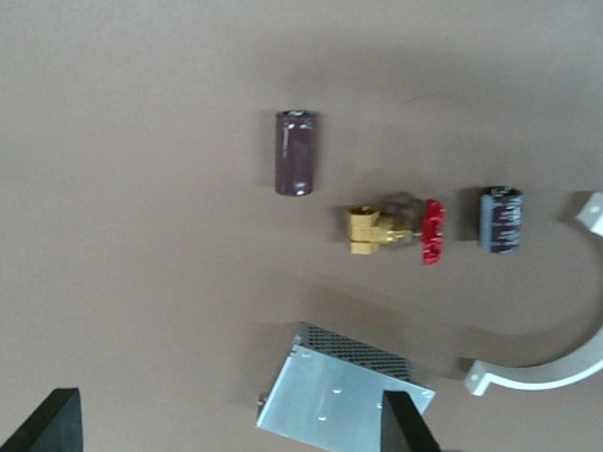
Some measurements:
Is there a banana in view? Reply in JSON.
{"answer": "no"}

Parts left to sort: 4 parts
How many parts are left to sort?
4 parts

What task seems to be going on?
Picking up or sorting hardware parts

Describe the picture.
Two dark cylindrical parts, a brass valve with a red handle, a silver metal box and a curved white piece lie on a plain greyish-beige surface, with dark gripper fingers at the bottom edge.

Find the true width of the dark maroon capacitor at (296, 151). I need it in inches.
1.3

